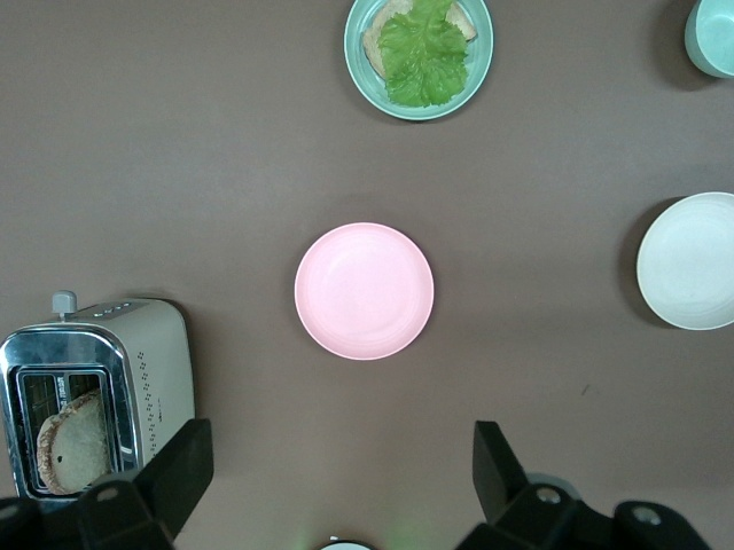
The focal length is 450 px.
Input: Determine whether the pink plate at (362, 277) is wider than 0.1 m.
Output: Yes
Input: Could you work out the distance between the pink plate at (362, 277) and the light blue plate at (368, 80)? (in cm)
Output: It's about 27.4 cm.
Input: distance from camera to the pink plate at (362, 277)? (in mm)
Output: 655 mm.
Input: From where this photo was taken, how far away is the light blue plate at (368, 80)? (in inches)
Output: That's 23.8 in.
